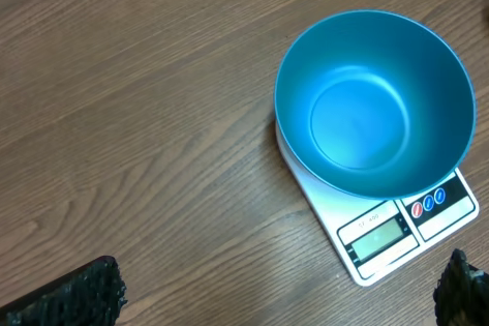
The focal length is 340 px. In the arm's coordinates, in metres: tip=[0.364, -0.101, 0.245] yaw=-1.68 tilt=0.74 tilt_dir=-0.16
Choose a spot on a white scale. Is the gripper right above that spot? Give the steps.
White scale: pixel (383, 232)
Going straight down, the gripper lands at: (274, 261)
Offset right in the image: about 0.106 m
Offset up in the image: about 0.028 m
Image right, in the arm's axes = (cos(yaw), sin(yaw)) = (cos(-1.68), sin(-1.68)) = (-0.109, -0.994)
Image up, in the arm's axes = (-sin(yaw), cos(yaw)) = (0.994, -0.109)
Move = offset right * image right + offset up * image up = 0.106 * (-0.109, -0.994) + 0.028 * (0.994, -0.109) = (0.016, -0.108) m
Target = tip + move = (0.364, -0.101) + (0.016, -0.108) = (0.380, -0.209) m
Length of the move = sqrt(0.016^2 + (-0.108)^2) = 0.109 m
Lined up (within 0.02 m)? 0.109 >= 0.02, so no
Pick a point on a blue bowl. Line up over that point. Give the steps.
Blue bowl: pixel (375, 100)
Going straight down, the gripper lands at: (274, 261)
Offset right in the image: about 0.100 m
Offset up in the image: about 0.157 m
Image right, in the arm's axes = (cos(yaw), sin(yaw)) = (cos(-1.68), sin(-1.68)) = (-0.109, -0.994)
Image up, in the arm's axes = (-sin(yaw), cos(yaw)) = (0.994, -0.109)
Move = offset right * image right + offset up * image up = 0.100 * (-0.109, -0.994) + 0.157 * (0.994, -0.109) = (0.145, -0.117) m
Target = tip + move = (0.364, -0.101) + (0.145, -0.117) = (0.509, -0.218) m
Length of the move = sqrt(0.145^2 + (-0.117)^2) = 0.186 m
Lined up before the move (within 0.02 m)? 0.186 >= 0.02, so no
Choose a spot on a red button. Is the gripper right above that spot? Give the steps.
Red button: pixel (417, 208)
Going straight down, the gripper lands at: (274, 261)
Offset right in the image: about 0.142 m
Offset up in the image: about 0.051 m
Image right, in the arm's axes = (cos(yaw), sin(yaw)) = (cos(-1.68), sin(-1.68)) = (-0.109, -0.994)
Image up, in the arm's axes = (-sin(yaw), cos(yaw)) = (0.994, -0.109)
Move = offset right * image right + offset up * image up = 0.142 * (-0.109, -0.994) + 0.051 * (0.994, -0.109) = (0.035, -0.147) m
Target = tip + move = (0.364, -0.101) + (0.035, -0.147) = (0.399, -0.248) m
Length of the move = sqrt(0.035^2 + (-0.147)^2) = 0.151 m
Lined up (within 0.02 m)? 0.151 >= 0.02, so no
